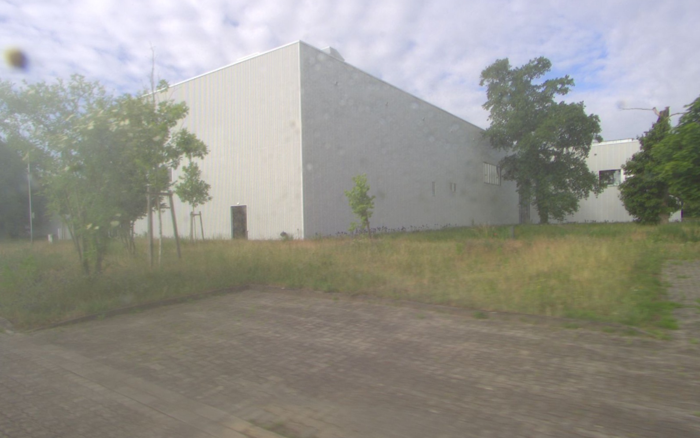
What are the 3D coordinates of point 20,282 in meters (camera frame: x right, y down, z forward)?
(-6.18, 1.14, 8.02)

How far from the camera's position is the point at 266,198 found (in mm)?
34598

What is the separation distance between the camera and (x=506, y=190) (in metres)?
74.8

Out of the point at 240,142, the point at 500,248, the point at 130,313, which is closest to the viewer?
the point at 130,313

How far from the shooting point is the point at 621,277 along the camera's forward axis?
9.22m

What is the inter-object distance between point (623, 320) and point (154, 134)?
28.8 ft

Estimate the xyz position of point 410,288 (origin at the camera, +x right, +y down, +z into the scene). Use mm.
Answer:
(1163, 1305, 8383)

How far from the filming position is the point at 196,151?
1056 centimetres

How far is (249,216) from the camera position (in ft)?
117

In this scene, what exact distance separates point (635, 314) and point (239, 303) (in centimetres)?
635

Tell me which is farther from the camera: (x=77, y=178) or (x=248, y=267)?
(x=248, y=267)

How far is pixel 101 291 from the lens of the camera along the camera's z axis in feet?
25.3

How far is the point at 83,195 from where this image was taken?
747 cm

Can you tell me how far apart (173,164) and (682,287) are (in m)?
11.6

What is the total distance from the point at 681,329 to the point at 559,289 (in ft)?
7.95

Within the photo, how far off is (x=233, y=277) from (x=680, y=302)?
335 inches

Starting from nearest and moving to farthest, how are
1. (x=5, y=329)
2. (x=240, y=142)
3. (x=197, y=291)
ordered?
1. (x=5, y=329)
2. (x=197, y=291)
3. (x=240, y=142)

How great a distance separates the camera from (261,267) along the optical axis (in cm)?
1030

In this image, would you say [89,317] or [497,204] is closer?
[89,317]

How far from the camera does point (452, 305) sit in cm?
689

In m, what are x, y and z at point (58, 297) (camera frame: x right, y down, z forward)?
(-4.93, 1.27, 7.21)

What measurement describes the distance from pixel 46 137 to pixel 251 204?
27.7 metres

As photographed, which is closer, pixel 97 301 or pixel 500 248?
pixel 97 301
